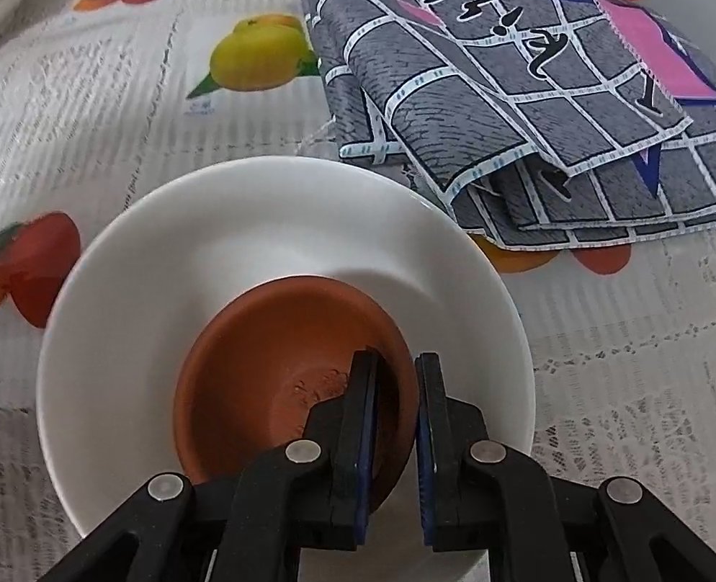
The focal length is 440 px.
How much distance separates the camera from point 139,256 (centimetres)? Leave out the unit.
11.1
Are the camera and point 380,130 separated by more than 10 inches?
No.
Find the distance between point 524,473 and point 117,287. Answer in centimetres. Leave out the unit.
10.7
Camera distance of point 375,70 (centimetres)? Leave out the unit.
14.6
